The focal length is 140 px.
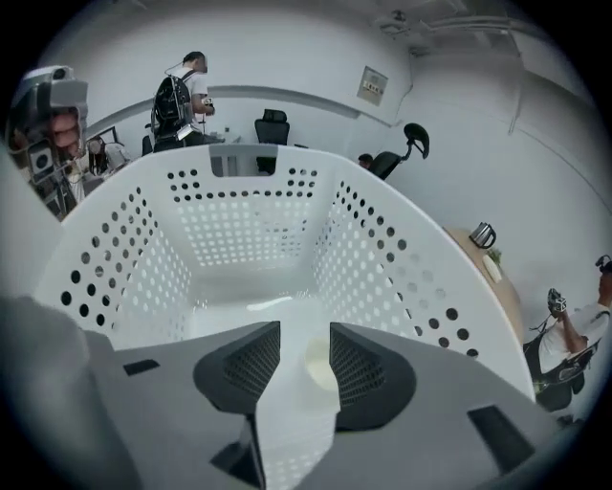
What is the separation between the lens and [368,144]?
7.338 feet

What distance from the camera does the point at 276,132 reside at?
1697mm

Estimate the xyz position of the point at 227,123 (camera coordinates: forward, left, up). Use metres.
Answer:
(1.564, 1.115, 1.863)

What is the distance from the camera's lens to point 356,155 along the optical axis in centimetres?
237.4

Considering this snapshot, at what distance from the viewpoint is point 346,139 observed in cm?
212.0

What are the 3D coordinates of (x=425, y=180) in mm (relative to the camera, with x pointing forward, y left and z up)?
(1684, -1848, 1075)

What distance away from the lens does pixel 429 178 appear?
5.259ft

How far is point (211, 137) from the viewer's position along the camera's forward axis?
1.22 m

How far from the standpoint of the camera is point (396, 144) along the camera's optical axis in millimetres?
1983

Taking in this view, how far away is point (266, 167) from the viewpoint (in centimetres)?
179.7

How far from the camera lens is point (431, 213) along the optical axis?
5.521 ft

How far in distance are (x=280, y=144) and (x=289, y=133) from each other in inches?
12.62

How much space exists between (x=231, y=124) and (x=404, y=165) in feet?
9.25

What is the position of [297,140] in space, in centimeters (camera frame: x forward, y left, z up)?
(201.9, 8.9, 180.8)

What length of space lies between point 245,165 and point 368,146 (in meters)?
2.29
